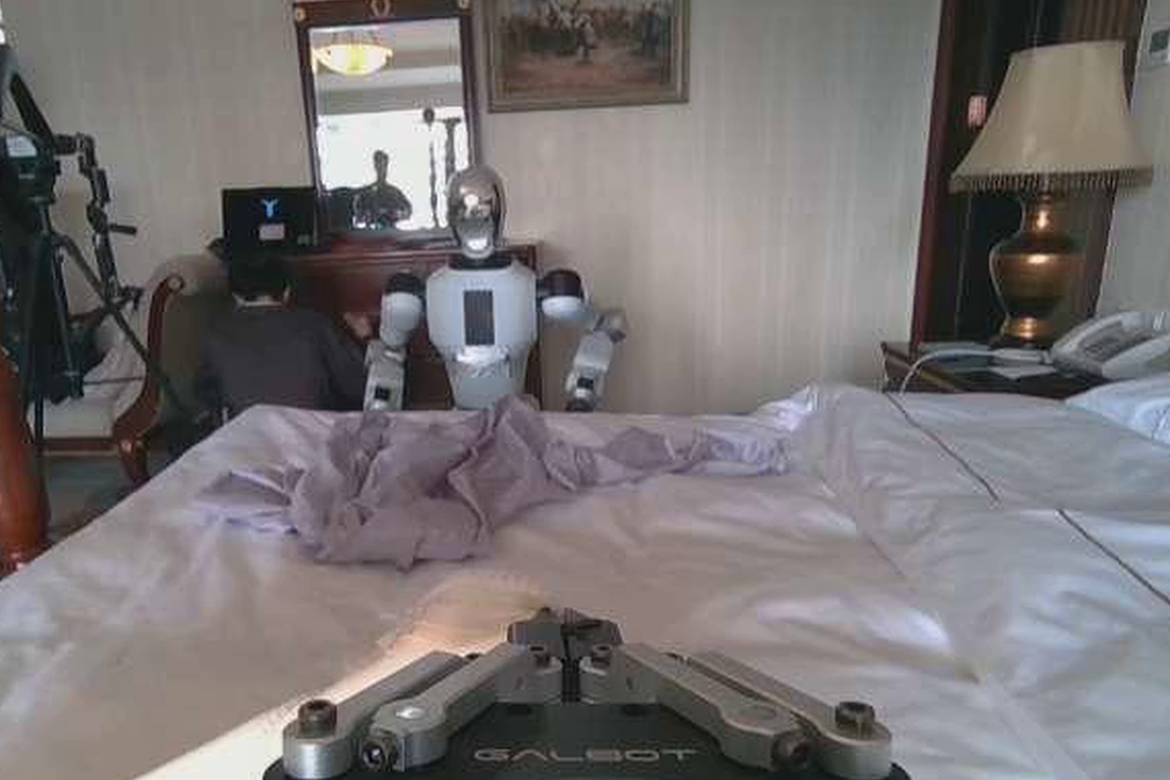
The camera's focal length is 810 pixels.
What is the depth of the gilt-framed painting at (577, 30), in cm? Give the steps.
Real size ≈ 78.2 cm
Edge pixels: (487, 30), (686, 30)
Apparent size = 686 - 487 = 199 px
Depth = focal length × real size / apparent size = 810 × 78.2 / 199 = 318.3 cm
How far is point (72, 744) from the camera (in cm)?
62.8
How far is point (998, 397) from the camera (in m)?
1.382
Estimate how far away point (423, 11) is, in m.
3.129
